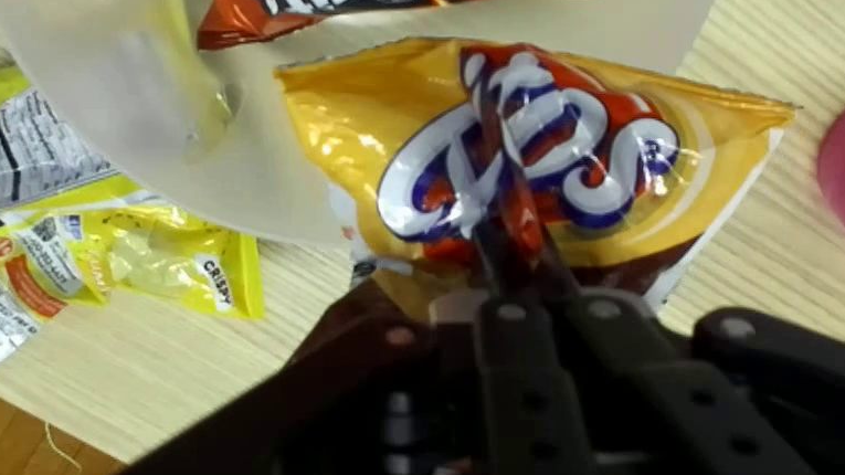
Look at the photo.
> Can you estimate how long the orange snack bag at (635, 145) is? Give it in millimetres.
86
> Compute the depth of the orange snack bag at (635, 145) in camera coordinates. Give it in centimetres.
15.0
